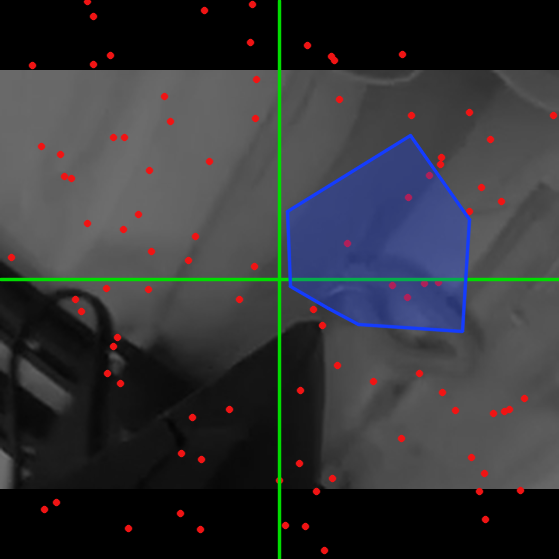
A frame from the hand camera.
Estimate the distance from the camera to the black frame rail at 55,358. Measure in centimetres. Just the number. 35.7
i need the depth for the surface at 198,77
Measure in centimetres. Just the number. 29.7
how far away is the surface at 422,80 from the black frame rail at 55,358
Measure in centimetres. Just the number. 21.0
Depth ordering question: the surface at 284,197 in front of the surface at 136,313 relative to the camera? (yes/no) yes
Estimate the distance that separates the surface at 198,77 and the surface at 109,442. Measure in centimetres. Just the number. 16.3
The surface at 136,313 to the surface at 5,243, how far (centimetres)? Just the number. 7.3
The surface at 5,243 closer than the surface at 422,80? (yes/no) no
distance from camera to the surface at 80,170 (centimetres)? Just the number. 33.5
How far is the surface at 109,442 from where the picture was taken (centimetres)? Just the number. 34.1
